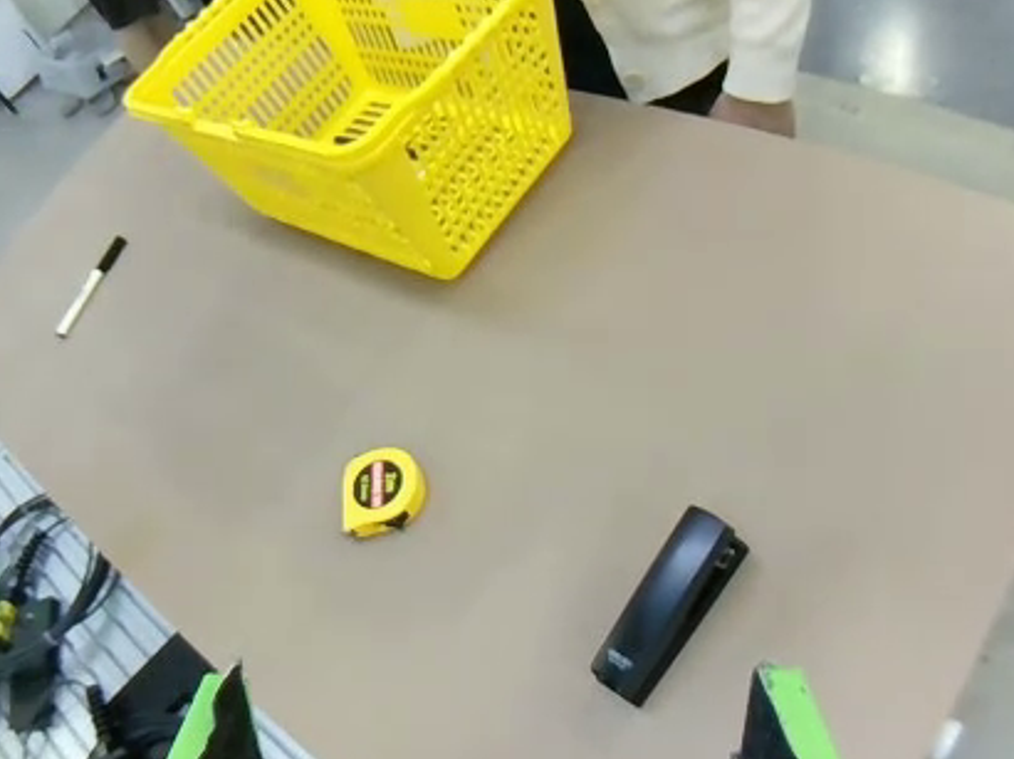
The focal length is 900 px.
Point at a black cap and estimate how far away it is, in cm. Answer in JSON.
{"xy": [115, 253], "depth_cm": 95.3}
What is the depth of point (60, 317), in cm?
93.7
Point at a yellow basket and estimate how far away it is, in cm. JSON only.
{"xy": [364, 92], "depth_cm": 91.0}
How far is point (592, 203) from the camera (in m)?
0.728
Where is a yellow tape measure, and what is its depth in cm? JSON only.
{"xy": [379, 493], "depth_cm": 62.9}
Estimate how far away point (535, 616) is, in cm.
56.1
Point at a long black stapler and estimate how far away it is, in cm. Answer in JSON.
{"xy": [668, 604], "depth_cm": 48.8}
